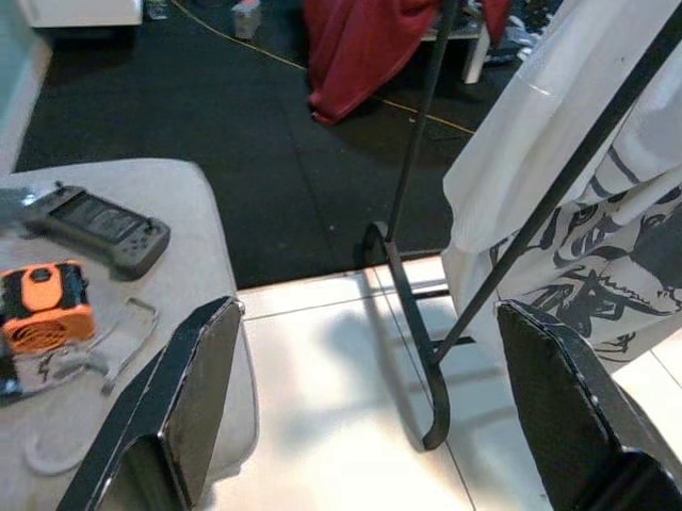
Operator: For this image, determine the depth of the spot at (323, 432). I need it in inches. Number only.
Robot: 30.7
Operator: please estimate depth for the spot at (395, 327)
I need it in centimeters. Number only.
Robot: 94.9
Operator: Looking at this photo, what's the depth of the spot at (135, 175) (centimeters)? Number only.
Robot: 65.0
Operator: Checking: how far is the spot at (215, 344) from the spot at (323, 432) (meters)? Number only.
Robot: 0.751
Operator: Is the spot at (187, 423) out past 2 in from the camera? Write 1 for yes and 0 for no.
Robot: 1
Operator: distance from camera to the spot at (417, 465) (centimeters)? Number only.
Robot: 75.2
